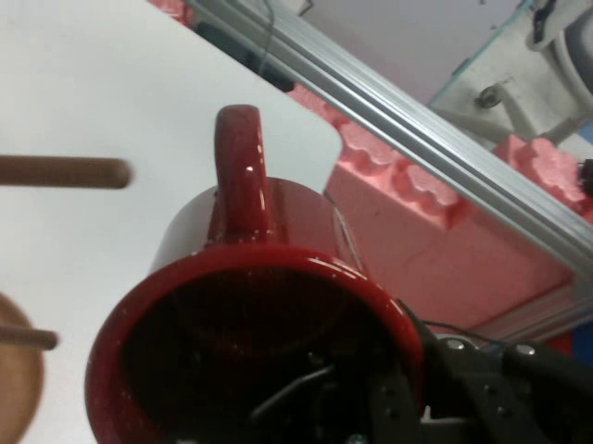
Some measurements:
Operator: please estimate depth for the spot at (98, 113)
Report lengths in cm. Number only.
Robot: 53.4
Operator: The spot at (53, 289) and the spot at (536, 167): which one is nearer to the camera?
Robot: spot at (53, 289)
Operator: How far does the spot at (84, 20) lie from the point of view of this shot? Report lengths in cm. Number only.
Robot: 58.2
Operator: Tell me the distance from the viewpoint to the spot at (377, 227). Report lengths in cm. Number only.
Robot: 112.9
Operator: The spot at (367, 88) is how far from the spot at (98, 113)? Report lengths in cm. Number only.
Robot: 44.1
